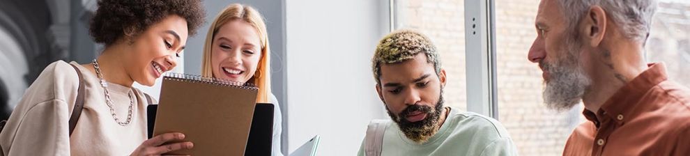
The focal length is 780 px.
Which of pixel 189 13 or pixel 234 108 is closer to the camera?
pixel 234 108

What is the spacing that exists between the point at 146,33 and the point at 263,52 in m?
0.96

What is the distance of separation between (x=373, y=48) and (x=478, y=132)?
250 cm

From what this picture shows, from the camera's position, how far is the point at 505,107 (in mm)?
4004

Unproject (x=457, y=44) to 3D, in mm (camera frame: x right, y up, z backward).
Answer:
(628, 189, -4332)

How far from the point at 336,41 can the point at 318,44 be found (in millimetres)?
137

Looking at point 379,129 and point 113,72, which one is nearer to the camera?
point 113,72

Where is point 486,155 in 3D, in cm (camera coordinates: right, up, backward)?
(47, -26, -258)

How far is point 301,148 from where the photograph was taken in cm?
279

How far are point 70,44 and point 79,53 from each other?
6 cm

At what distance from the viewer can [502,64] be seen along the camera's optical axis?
3994mm

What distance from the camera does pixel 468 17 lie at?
13.5ft

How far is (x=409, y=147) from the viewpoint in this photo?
2793 mm

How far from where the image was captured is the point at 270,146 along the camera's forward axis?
2.20m

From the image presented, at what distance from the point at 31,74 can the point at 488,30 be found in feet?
7.47

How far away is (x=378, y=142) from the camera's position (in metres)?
2.98

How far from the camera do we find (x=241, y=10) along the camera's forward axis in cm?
339

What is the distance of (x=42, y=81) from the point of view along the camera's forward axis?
7.30 ft

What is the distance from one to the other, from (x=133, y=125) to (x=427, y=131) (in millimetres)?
993

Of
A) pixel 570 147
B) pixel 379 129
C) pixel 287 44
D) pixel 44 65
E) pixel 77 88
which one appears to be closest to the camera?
pixel 570 147

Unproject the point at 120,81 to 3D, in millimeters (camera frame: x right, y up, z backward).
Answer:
(-716, -10, -2480)

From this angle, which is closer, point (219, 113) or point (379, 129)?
point (219, 113)

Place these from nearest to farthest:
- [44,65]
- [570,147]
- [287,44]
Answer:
[570,147]
[44,65]
[287,44]
